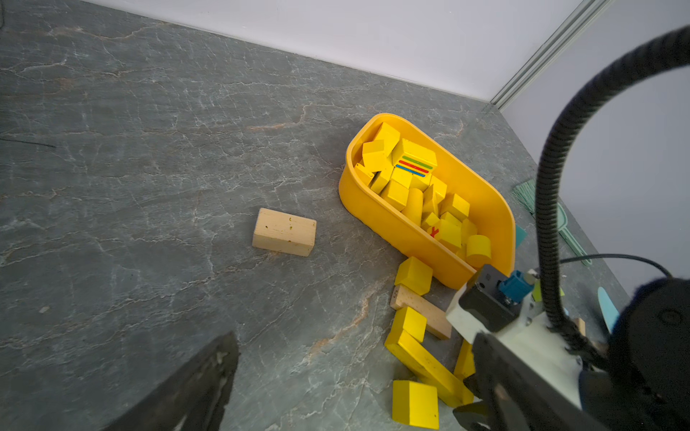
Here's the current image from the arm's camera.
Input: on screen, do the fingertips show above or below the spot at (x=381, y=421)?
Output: above
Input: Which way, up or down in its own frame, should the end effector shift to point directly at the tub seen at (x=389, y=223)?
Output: down
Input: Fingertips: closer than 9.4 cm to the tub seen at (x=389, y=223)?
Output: no
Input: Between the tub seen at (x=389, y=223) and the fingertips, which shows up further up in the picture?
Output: the tub seen at (x=389, y=223)
